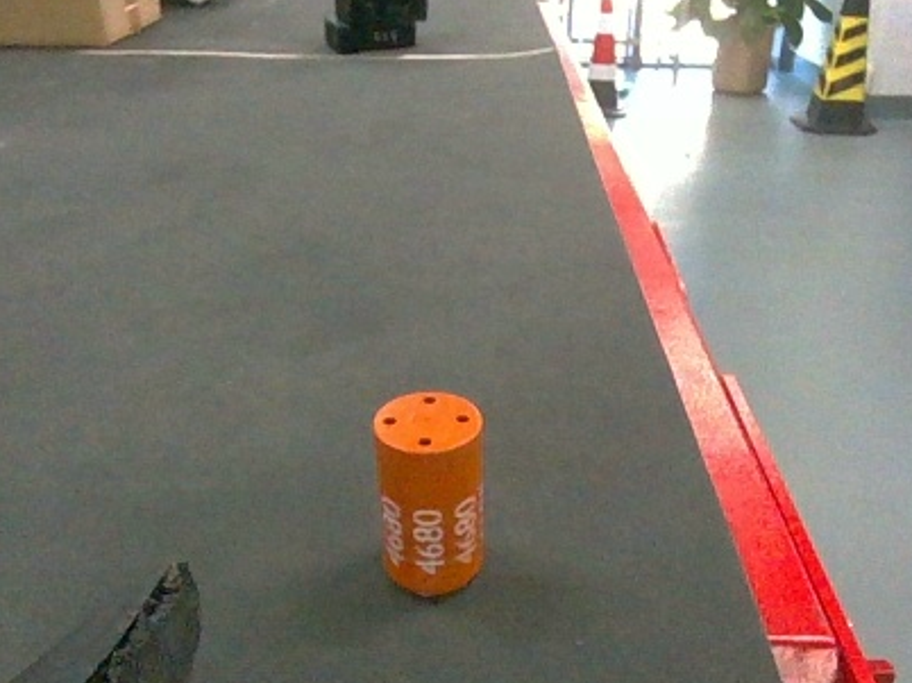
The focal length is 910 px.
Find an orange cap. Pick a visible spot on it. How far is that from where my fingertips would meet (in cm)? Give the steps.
Where the fingertips would meet: at (563, 598), depth ≈ 10.1 cm
Orange cap: at (427, 491), depth ≈ 36.1 cm
Forward = object depth − fingertip depth = 36.1 − 10.1 = 26.0 cm
Right of the fingertips ≈ -3.1 cm
Down from the fingertips ≈ 1.6 cm
Distance = √(forward² + right² + down²) = √(26.0² + (-3.1)² + 1.6²) = 26.2 cm
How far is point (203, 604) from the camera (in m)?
0.389
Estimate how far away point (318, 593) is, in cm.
39.4
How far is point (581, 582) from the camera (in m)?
0.402
